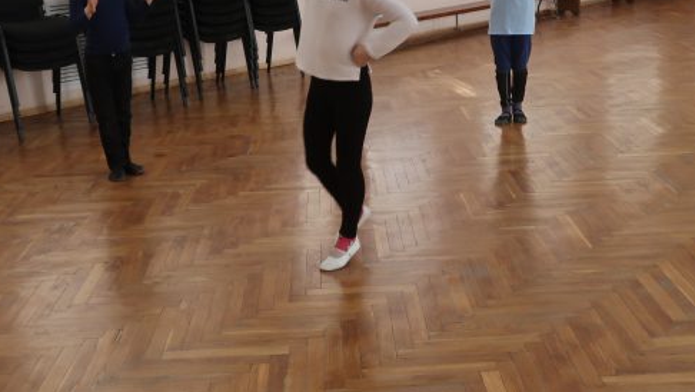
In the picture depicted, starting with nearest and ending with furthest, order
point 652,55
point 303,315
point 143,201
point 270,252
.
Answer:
point 303,315 < point 270,252 < point 143,201 < point 652,55

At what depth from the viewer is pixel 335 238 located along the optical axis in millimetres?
3710

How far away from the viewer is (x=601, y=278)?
10.6 ft

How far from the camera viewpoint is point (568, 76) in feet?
22.0

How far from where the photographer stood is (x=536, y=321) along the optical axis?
2926 mm

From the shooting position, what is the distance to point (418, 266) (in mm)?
3390

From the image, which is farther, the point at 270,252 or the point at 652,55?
the point at 652,55

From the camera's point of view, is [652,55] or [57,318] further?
[652,55]

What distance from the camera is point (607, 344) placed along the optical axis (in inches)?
108

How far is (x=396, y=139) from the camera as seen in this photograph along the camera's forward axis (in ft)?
16.9

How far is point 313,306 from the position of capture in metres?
3.09

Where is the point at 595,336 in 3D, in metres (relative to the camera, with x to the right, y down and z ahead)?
(0.77, 0.43, 2.80)

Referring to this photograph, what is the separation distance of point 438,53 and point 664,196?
4264mm

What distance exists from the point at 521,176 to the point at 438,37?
480cm

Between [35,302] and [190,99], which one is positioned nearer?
[35,302]

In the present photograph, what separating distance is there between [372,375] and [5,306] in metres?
1.40

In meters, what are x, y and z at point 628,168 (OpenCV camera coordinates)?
(1.41, -0.14, 4.47)

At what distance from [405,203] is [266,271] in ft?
3.03

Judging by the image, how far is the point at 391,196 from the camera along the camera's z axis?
4188 mm

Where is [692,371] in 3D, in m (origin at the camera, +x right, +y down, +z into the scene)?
(0.98, 0.50, 2.58)

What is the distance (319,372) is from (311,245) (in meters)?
1.03

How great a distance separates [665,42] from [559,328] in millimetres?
5875

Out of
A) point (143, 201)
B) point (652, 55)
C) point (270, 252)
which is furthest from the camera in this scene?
point (652, 55)
